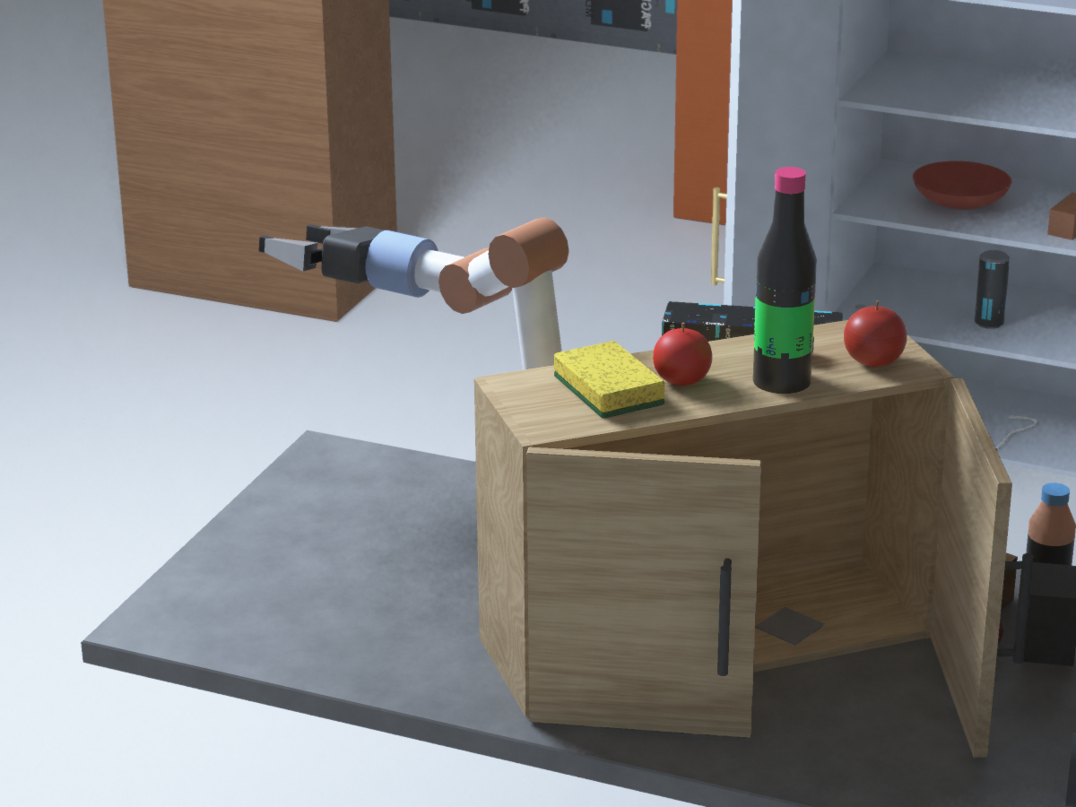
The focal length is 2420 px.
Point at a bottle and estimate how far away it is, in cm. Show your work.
Position in the image: (785, 292)
Opposite edges: (781, 393), (790, 166)
Span in pixels = √((790 - 781)² + (393 - 166)²) = 227 px
True span ≈ 23.7 cm
Depth = focal length × true span / span in pixels = 2420 × 23.7 / 227 = 252.7 cm
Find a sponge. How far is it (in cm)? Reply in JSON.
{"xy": [609, 379], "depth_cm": 245.3}
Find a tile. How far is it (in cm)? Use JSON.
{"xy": [790, 626], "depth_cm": 265.6}
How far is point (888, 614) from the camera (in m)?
2.680
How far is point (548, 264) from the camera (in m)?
2.588
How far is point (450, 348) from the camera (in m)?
4.793
